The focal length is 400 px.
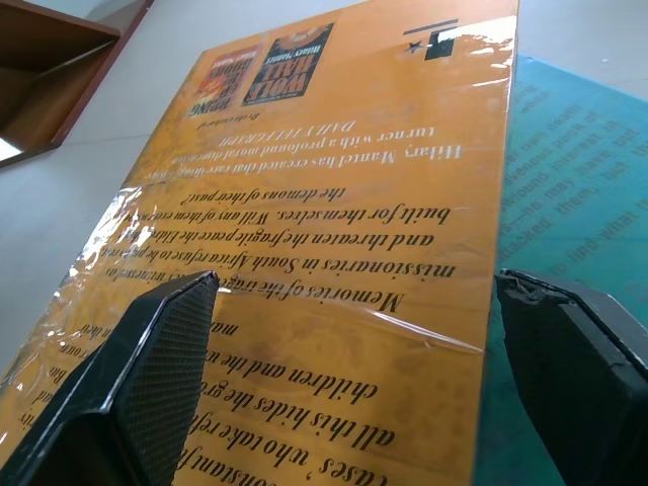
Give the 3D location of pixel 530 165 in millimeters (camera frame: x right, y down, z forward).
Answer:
(72, -27, 136)

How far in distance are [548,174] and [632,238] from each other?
32 mm

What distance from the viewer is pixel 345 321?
0.101 m

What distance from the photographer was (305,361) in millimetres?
103

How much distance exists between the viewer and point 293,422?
3.85 inches

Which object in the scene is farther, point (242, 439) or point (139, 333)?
point (242, 439)

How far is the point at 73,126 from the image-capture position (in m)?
0.427

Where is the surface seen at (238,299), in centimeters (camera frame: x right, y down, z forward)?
(-2.4, 1.6, 12.0)

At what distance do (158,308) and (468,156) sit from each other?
8.8 cm

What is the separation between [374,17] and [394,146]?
77 millimetres

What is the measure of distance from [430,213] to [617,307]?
0.154ft

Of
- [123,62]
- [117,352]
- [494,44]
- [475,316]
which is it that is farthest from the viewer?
[123,62]

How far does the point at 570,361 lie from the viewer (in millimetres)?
69

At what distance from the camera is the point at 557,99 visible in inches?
5.70

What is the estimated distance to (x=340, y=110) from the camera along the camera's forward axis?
143mm

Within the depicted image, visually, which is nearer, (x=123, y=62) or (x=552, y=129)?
(x=552, y=129)

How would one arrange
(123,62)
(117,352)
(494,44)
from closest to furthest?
(117,352) → (494,44) → (123,62)

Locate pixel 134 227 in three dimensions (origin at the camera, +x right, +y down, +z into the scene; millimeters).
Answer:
(-75, -7, 162)

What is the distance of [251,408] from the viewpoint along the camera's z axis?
10.2 centimetres

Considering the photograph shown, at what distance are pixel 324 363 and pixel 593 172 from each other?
103mm

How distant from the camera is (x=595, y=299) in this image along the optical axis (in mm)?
72

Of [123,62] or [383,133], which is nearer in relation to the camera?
[383,133]

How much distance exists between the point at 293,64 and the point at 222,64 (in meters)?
0.051
